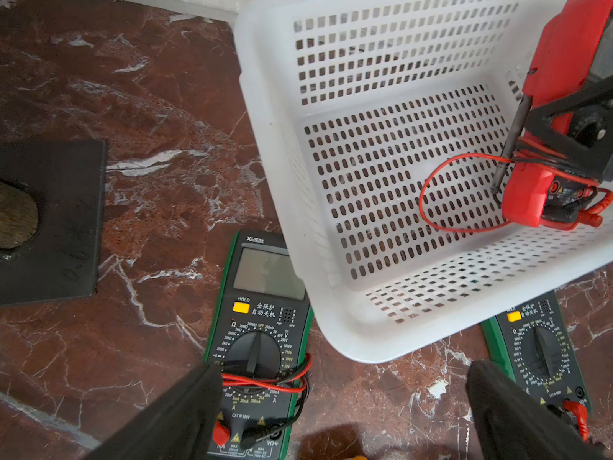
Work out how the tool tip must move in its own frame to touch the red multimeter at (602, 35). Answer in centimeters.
It's 19.2 cm right, 12.1 cm up and 16.8 cm forward.
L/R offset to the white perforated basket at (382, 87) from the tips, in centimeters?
Something like 4.6 cm right.
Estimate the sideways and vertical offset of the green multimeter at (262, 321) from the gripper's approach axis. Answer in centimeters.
It's 6.9 cm left and 7.7 cm down.
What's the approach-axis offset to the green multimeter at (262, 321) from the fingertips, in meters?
About 0.100 m.
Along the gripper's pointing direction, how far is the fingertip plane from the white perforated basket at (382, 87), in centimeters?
About 27.8 cm, forward only.
